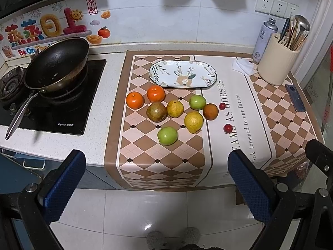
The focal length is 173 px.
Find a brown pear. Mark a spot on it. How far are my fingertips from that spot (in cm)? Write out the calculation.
Where the fingertips would meet: at (156, 144), depth ≈ 13.1 cm
Brown pear: at (156, 111), depth ≈ 55.3 cm
Ahead = object depth − fingertip depth = 55.3 − 13.1 = 42.2 cm
Right of the fingertips ≈ -0.1 cm
Down from the fingertips ≈ 0.2 cm
Total distance = √(ahead² + right² + down²) = √(42.2² + (-0.1)² + 0.2²) = 42.2 cm
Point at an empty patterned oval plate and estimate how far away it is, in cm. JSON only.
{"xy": [182, 73], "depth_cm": 72.3}
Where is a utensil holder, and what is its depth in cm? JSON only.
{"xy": [278, 64], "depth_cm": 59.8}
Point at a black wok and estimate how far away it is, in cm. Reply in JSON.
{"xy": [57, 65], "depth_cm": 69.9}
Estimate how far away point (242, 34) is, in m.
0.75
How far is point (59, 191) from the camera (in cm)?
7.1
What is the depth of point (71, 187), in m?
0.08
